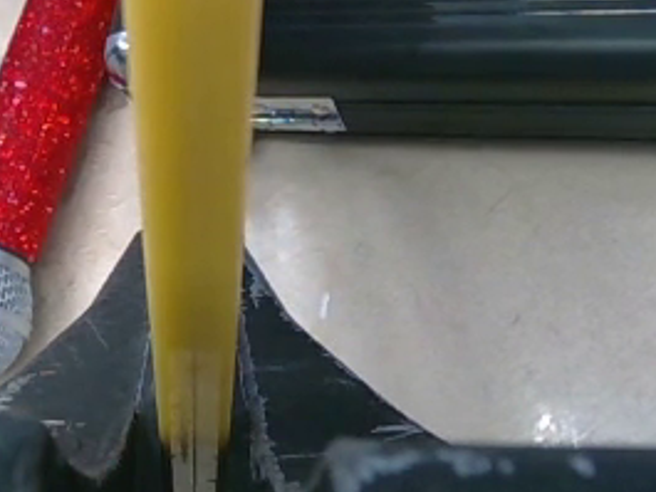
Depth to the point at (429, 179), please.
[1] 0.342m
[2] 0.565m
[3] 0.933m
[1]

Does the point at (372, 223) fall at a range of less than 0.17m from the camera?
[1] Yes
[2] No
[2]

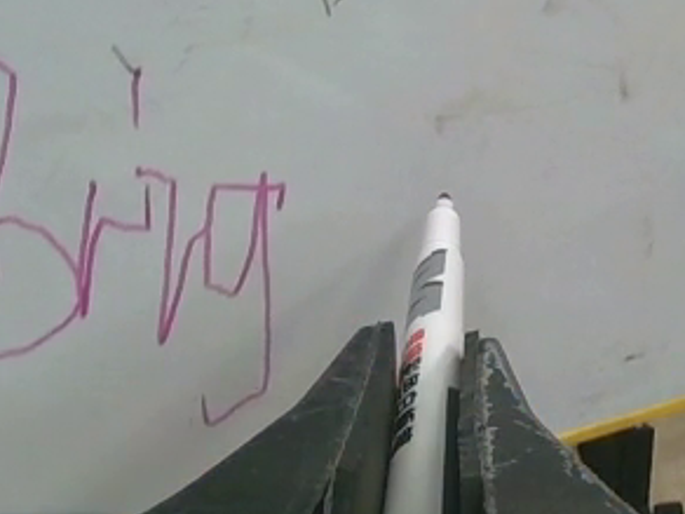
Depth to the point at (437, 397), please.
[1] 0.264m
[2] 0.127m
[2]

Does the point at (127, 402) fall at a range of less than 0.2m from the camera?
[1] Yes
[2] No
[2]

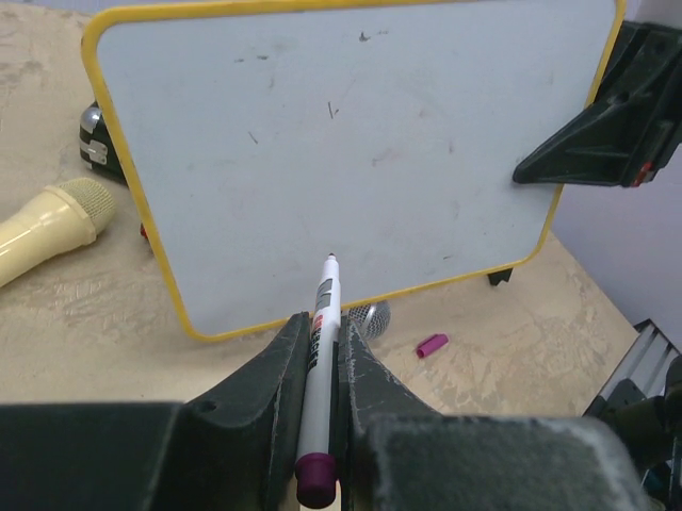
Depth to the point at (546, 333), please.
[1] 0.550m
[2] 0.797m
[1]

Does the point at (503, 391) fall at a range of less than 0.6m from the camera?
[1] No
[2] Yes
[2]

